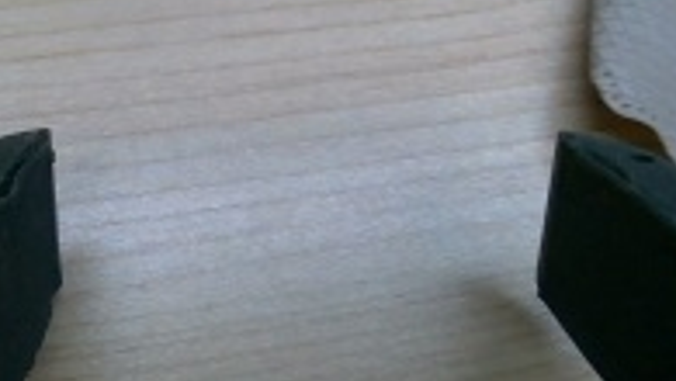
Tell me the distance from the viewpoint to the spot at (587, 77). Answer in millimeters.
136
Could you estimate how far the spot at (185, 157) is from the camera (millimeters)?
115
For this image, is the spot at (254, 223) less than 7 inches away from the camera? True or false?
True.
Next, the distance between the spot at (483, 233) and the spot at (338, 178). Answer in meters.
0.023
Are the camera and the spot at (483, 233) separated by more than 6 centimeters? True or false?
True.
